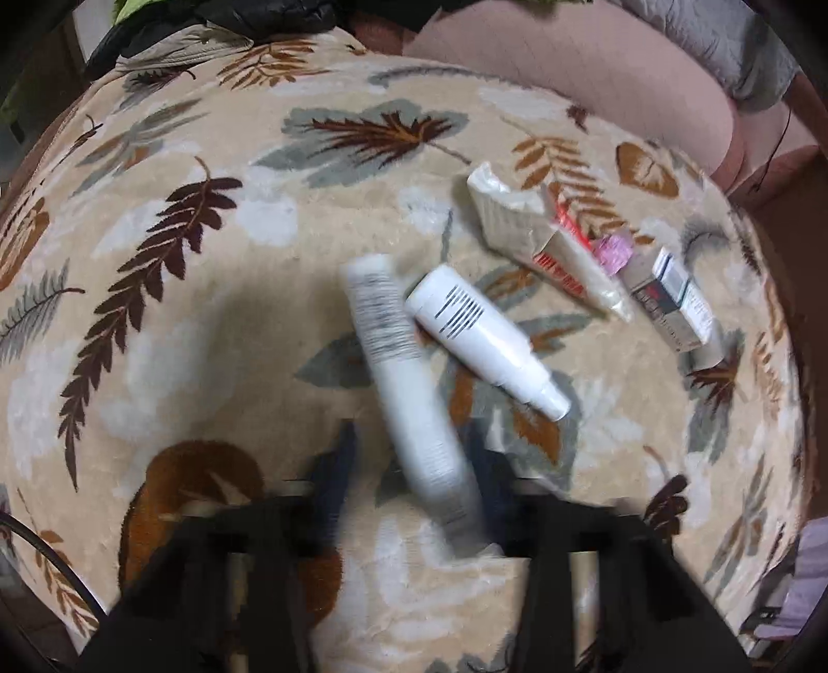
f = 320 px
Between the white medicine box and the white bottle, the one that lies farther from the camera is the white bottle.
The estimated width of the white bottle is 3.1 cm.
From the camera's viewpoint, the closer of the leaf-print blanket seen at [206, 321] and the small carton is the leaf-print blanket.
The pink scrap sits 17.4 cm from the camera.
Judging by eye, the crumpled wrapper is 15.3 cm from the camera.
